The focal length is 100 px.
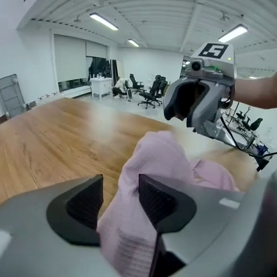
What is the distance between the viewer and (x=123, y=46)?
14.252 ft

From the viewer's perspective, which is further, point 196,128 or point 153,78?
point 153,78

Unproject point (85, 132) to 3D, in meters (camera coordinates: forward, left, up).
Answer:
(0.244, 0.148, 0.014)

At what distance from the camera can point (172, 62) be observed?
14.773 ft

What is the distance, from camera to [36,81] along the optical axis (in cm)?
153.4

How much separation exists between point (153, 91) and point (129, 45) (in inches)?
160.94

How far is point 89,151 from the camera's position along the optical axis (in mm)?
199

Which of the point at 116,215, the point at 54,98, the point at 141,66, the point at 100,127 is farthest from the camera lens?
the point at 141,66

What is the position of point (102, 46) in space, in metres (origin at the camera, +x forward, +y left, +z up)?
(3.575, 1.683, 4.879)

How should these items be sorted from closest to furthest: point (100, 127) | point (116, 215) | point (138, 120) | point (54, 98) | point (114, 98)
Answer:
point (116, 215)
point (100, 127)
point (138, 120)
point (54, 98)
point (114, 98)

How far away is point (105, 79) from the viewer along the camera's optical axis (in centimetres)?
345.0

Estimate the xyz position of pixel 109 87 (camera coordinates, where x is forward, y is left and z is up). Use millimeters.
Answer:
(3884, 1284, 2346)

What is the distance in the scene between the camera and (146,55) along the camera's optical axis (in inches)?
176.99

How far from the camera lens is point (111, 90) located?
13.522ft

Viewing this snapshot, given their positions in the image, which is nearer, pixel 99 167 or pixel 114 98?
pixel 99 167

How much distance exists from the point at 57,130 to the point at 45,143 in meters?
0.060

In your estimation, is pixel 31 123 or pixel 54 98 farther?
pixel 54 98

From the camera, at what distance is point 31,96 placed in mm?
1551

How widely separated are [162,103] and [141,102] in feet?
3.365

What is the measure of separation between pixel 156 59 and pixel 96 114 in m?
6.221

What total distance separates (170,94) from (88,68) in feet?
16.843

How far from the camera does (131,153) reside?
0.719 ft

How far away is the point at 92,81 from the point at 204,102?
429.4cm
